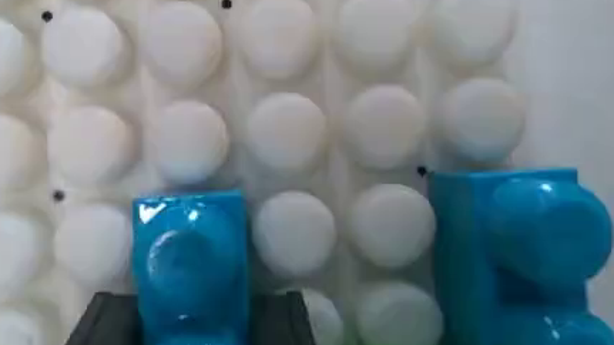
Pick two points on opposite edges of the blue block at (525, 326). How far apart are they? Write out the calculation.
Real size ≈ 4.4 cm
Endpoints: (446, 332), (602, 321)
Size in pixels = √((602 - 446)² + (332 - 321)²) = 156 px
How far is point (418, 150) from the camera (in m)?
0.176
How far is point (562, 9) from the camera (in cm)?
19.6
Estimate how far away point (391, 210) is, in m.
0.174
